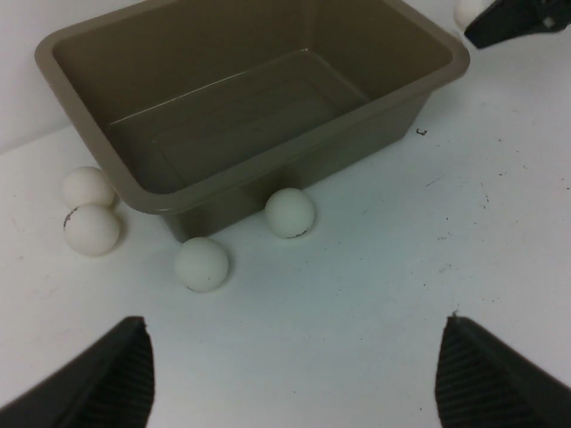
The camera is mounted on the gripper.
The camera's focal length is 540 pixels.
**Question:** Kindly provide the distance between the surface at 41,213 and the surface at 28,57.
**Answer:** 139 millimetres.

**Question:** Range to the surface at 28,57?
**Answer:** 478 millimetres.

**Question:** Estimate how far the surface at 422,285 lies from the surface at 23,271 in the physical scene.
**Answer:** 331 millimetres.

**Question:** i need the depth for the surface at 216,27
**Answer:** 526 millimetres.

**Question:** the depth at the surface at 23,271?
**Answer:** 452 millimetres.

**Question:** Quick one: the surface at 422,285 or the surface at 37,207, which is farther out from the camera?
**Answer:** The surface at 37,207.

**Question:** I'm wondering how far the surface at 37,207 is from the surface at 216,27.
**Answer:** 241 millimetres.

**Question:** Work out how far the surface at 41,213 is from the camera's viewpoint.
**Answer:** 495 millimetres.

